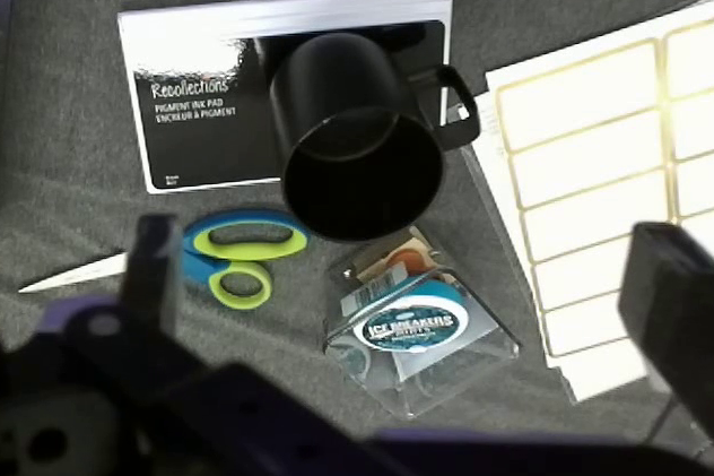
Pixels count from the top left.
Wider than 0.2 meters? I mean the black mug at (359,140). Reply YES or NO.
NO

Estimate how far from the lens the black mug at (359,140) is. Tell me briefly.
Depth: 0.487 meters.

